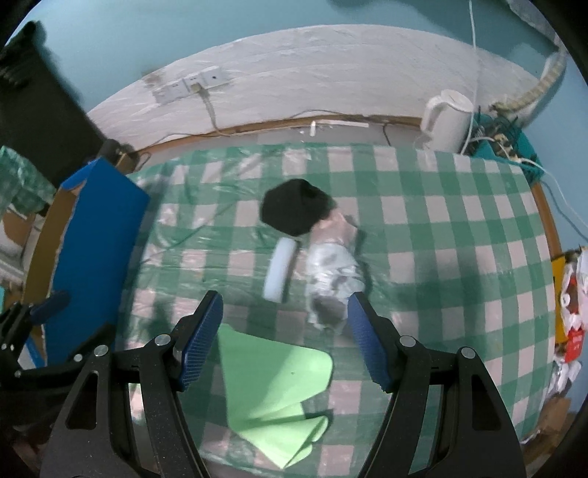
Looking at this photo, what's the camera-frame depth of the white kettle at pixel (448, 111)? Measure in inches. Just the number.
18.3

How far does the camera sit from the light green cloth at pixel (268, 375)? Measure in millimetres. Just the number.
192

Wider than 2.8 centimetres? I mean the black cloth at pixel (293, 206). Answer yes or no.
Yes.

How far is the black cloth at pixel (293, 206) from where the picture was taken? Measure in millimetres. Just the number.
221

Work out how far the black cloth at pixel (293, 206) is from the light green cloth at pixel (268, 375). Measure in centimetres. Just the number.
16.9

